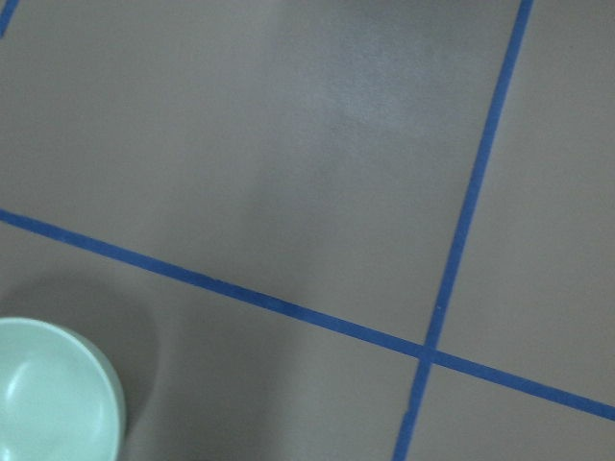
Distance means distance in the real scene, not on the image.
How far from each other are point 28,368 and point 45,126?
18.3cm

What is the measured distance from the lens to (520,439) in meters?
0.327

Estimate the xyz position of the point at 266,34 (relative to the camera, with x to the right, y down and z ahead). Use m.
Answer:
(-0.034, -0.158, 0.360)

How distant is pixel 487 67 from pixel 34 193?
0.372m

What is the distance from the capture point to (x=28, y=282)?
334mm

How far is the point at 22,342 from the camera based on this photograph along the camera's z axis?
11.89 inches

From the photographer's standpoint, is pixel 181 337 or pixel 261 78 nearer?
pixel 181 337

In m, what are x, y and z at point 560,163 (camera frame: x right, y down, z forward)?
(0.200, -0.052, 0.352)

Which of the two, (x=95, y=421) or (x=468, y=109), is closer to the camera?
(x=95, y=421)

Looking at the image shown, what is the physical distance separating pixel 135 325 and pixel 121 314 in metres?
0.013

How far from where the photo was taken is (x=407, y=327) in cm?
33.5

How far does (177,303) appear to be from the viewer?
0.334 metres

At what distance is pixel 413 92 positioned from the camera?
35.6 cm

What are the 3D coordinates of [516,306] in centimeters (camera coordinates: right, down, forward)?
(15.8, 5.9, 33.9)

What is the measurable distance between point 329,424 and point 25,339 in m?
0.219

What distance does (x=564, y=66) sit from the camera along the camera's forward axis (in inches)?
14.19

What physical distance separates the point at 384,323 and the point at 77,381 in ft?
0.748

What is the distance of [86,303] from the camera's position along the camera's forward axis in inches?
13.11

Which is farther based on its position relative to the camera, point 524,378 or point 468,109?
point 468,109

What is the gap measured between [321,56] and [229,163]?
11.5 centimetres

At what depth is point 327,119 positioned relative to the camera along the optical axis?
352 millimetres
